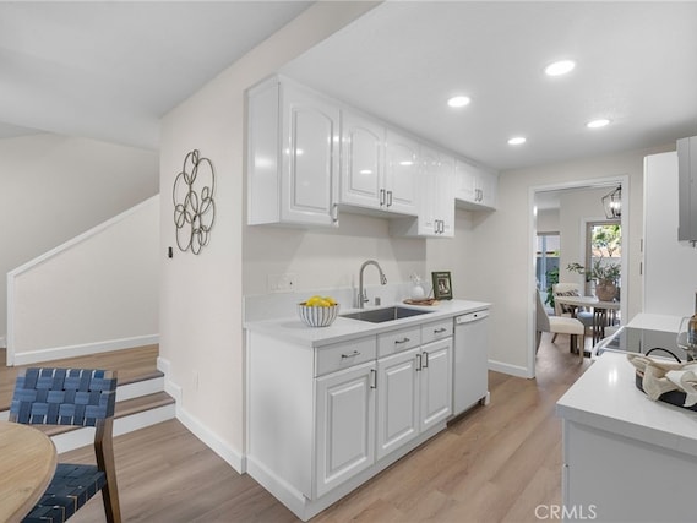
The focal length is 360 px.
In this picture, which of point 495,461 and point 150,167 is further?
point 150,167

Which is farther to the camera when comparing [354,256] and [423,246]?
[423,246]

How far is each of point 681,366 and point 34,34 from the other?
3.34 meters

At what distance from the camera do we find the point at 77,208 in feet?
14.9

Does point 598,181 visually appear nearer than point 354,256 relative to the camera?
No

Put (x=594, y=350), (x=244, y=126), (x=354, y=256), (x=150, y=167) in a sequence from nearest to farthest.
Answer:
1. (x=594, y=350)
2. (x=244, y=126)
3. (x=354, y=256)
4. (x=150, y=167)

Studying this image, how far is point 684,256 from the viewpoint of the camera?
250cm

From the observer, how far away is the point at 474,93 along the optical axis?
2.21 meters

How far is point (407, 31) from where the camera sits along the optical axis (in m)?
1.61

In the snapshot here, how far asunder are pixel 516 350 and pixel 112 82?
4.46m

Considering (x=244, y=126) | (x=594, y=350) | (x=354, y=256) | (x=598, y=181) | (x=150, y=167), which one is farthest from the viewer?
(x=150, y=167)

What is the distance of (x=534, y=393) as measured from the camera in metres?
3.49

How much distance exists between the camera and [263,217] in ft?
6.72

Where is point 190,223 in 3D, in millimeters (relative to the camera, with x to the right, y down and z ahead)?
(-1191, -286, 2692)

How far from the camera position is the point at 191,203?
2696 mm

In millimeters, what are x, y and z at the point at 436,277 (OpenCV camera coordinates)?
(854, 154, 3450)

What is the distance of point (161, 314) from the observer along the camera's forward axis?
315cm

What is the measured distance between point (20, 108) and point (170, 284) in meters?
1.88

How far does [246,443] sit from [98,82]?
104 inches

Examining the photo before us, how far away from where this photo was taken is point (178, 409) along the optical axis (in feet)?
9.29

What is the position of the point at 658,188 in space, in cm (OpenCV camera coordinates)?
(225, -53, 258)

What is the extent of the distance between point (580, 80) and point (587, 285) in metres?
6.01

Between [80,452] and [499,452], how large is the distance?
2.80 m
